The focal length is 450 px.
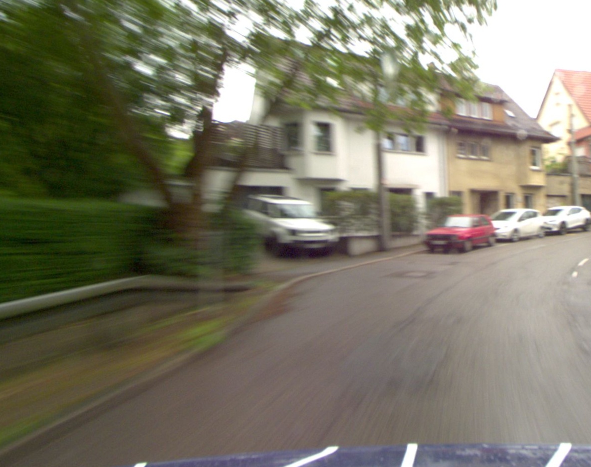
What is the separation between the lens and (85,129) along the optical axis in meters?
18.5

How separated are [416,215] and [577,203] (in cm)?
1359

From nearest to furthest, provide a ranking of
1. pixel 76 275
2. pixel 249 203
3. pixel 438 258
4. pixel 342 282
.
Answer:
1. pixel 76 275
2. pixel 342 282
3. pixel 438 258
4. pixel 249 203

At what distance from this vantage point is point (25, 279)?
312 inches

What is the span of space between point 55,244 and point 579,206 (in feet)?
97.1

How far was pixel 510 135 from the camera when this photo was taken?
79.1 ft

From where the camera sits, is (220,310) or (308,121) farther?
(308,121)

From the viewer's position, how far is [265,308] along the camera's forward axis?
26.7 ft

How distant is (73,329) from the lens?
16.3 ft

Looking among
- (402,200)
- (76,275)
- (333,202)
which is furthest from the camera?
(402,200)

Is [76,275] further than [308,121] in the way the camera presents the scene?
No

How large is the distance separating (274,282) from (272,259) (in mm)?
4605

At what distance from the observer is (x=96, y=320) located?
17.2 ft

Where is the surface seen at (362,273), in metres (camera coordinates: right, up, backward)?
(1.98, -1.12, -12.86)

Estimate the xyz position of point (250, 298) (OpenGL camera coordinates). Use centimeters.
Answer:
(-70, -121, -896)

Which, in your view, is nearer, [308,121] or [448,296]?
[448,296]

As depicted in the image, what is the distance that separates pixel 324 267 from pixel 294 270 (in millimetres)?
919

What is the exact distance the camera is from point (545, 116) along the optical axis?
115ft

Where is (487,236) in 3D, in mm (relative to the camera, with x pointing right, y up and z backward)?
(7731, -159, -17013)

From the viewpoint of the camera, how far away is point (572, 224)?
2160cm

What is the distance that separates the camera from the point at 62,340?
4820mm

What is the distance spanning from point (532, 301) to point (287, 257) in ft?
32.6

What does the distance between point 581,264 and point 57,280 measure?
12.0 meters
